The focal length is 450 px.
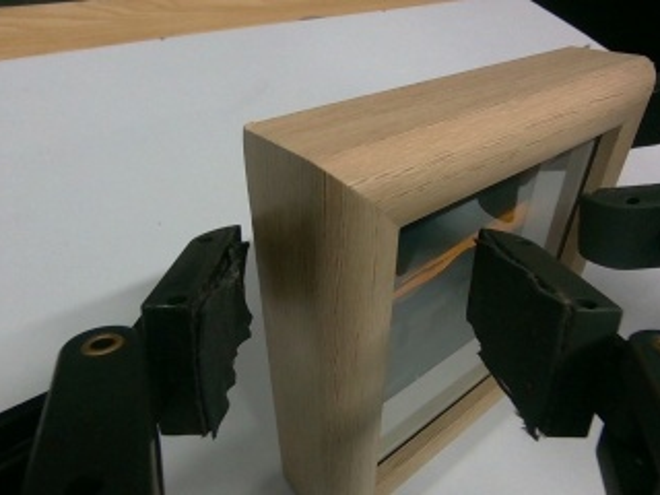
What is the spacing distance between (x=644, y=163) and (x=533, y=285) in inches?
13.06

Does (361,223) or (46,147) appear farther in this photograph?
(46,147)

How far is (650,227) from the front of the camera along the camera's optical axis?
0.385ft

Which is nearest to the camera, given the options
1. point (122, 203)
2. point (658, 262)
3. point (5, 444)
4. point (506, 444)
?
point (5, 444)

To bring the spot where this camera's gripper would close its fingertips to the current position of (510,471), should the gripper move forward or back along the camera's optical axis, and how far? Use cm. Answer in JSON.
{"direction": "forward", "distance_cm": 5.7}

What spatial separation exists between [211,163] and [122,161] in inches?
1.71

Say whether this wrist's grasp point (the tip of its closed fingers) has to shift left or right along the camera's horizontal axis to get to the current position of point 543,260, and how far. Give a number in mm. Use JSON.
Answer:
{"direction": "right", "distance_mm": 31}

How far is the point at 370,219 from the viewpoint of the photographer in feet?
0.22

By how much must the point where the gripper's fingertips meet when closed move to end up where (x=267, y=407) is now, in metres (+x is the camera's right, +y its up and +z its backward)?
(-0.030, -0.052, -0.051)

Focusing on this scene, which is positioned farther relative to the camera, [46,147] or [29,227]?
[46,147]

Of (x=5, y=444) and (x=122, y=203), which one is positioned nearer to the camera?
(x=5, y=444)

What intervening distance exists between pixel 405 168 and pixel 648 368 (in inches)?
1.70

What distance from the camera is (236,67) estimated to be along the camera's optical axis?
0.29 meters

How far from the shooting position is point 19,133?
0.22 meters

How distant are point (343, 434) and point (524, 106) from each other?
75mm

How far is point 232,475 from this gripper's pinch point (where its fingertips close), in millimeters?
87

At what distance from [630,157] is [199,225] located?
1.031 ft

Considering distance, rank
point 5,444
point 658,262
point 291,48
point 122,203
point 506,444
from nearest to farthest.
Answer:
point 5,444, point 658,262, point 506,444, point 122,203, point 291,48

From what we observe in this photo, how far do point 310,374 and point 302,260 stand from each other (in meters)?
0.03

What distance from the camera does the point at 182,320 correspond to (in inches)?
2.75

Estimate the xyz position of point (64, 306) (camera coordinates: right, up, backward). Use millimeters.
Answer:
(-103, -23, -170)

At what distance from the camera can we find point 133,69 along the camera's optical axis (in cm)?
26.7

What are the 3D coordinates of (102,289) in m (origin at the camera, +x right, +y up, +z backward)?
(-0.092, -0.017, -0.178)

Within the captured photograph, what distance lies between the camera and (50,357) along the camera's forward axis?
6.19 inches

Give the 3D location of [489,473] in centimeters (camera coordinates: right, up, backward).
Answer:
(6.0, -8.5, -16.9)

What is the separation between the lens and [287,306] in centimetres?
8.6

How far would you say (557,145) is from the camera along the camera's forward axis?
9.4 centimetres
